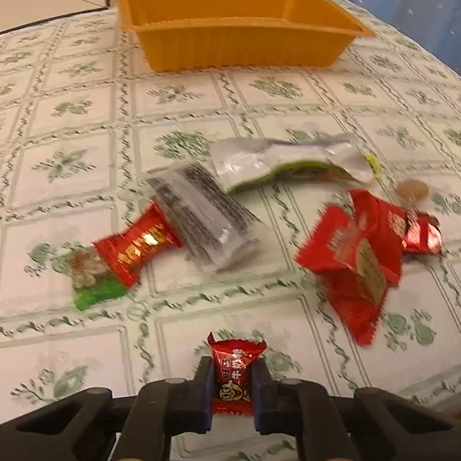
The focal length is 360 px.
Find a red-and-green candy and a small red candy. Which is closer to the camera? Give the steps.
Red-and-green candy: at (122, 256), depth: about 19.4 cm
Small red candy: at (236, 373), depth: about 14.8 cm
Comparison: 14.8 < 19.4
Closer to the camera: small red candy
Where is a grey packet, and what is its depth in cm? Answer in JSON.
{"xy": [204, 214], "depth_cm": 20.2}
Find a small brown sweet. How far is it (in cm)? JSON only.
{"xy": [411, 188], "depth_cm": 24.4}
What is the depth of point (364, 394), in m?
0.091
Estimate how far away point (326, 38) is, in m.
0.315
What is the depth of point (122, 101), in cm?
29.6
